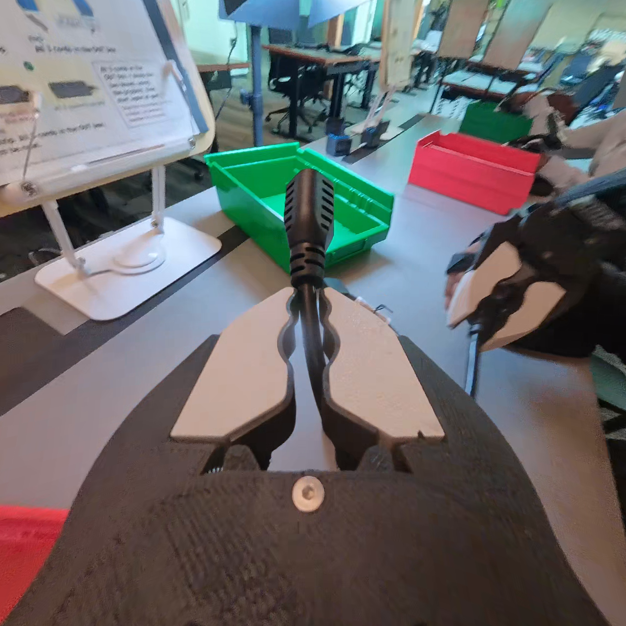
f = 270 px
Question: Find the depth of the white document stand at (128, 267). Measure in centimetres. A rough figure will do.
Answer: 40 cm.

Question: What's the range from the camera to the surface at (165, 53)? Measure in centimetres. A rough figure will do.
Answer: 33 cm.

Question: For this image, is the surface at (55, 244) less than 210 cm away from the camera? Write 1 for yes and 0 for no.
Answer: 1

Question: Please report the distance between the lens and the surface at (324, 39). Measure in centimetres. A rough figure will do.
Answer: 410 cm.

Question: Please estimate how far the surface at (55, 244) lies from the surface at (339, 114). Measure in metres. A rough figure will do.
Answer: 3.76 m.

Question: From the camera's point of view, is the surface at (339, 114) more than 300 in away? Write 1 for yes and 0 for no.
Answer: 0

